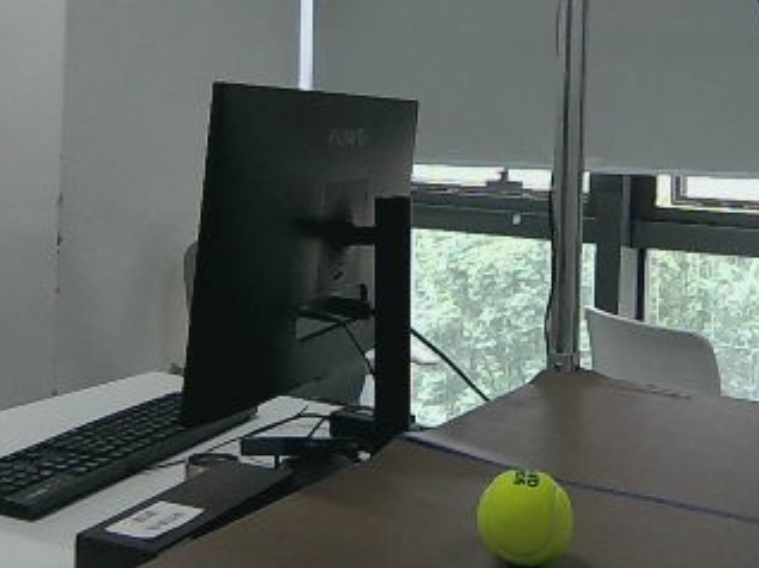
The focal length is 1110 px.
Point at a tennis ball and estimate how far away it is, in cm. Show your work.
Position in the image: (526, 509)
Edges: (525, 471), (525, 566)
Span in pixels = 566 - 471 = 95 px
Physical span ≈ 6.4 cm
Depth = focal length · physical span / span in pixels = 1110 · 6.4 / 95 = 74.8 cm
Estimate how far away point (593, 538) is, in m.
0.85
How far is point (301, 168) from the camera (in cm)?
115.1
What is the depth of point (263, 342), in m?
1.10
